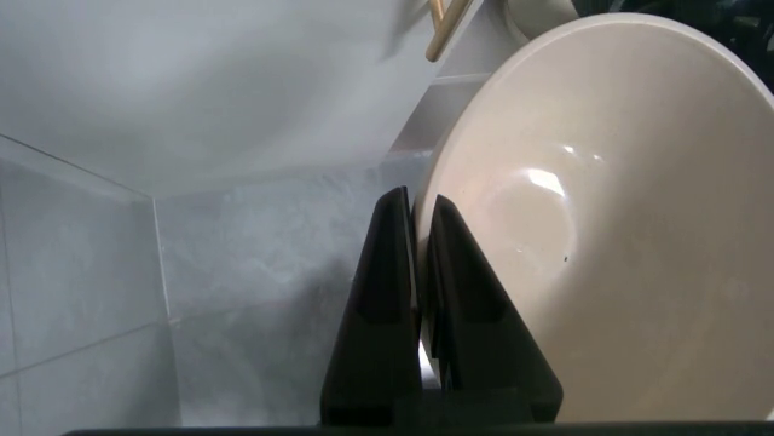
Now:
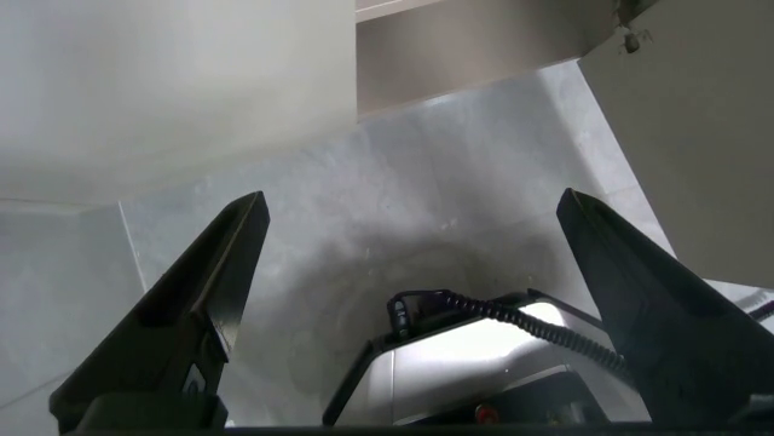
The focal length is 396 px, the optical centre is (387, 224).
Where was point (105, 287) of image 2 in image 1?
[139, 274]
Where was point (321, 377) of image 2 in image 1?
[314, 380]
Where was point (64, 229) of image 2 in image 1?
[118, 216]
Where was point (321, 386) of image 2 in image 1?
[313, 390]
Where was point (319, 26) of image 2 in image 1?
[404, 88]
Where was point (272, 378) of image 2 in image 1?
[269, 378]
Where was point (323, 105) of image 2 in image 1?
[366, 142]
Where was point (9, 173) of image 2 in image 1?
[124, 160]
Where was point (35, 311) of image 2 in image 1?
[94, 282]
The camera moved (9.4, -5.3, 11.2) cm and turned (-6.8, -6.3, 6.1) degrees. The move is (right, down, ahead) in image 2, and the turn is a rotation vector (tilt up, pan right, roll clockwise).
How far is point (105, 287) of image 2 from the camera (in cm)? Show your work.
Match in image 1: (139, 274)
Lens distortion: small
Without the rotation = (139, 274) rotated by (6.8, 6.3, -6.1) degrees = (202, 247)
Disparity in x = 202 − 105 = 97 px
Pixels from centre = 202 − 387 = -185 px
Depth = (focal length × move right − pixels from centre × move ahead) ÷ disparity = (396 × 9.4 − (-185) × 11.2) ÷ 97 = (3722.4 − (-2072)) ÷ 97 = 5794.4 ÷ 97 = 59.7 cm
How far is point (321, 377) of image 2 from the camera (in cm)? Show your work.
Match in image 1: (314, 380)
Lens distortion: small
Without the rotation = (314, 380) rotated by (6.8, 6.3, -6.1) degrees = (374, 331)
Disparity in x = 374 − 321 = 53 px
Pixels from centre = 374 − 387 = -13 px
Depth = (focal length × move right − pixels from centre × move ahead) ÷ disparity = (396 × 9.4 − (-13) × 11.2) ÷ 53 = (3722.4 − (-145.6)) ÷ 53 = 3868 ÷ 53 = 73.0 cm
